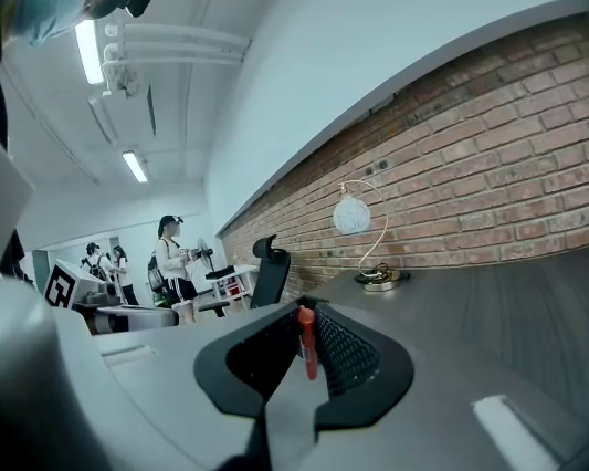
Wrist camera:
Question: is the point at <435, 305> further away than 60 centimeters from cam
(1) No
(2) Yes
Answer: (1)

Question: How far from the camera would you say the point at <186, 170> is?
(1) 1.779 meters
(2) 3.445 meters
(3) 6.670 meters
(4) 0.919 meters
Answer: (2)

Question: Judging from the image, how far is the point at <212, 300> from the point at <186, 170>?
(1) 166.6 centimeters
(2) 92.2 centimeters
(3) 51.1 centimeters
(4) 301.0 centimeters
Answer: (4)

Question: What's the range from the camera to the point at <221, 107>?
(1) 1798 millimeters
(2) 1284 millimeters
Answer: (1)

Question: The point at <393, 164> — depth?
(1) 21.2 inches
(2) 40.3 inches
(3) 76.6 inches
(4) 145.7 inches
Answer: (1)

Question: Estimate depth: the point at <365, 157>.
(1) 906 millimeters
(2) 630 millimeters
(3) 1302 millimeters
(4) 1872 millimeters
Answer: (2)

